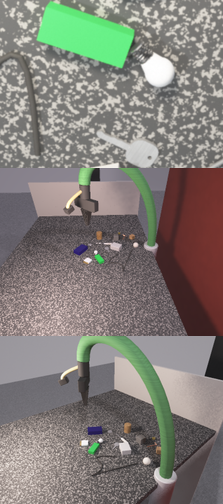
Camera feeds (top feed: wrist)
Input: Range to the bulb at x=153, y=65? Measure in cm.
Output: Estimated at 32.8 cm.
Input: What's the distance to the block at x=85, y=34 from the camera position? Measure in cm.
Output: The camera is 32.6 cm from the block at x=85, y=34.
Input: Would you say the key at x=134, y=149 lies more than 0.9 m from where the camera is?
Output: No
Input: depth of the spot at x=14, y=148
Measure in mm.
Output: The spot at x=14, y=148 sits about 396 mm away.
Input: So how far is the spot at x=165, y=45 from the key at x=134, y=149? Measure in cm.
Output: It comes to 10.2 cm.
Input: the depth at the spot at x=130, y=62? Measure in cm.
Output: I'd say 35.0 cm.
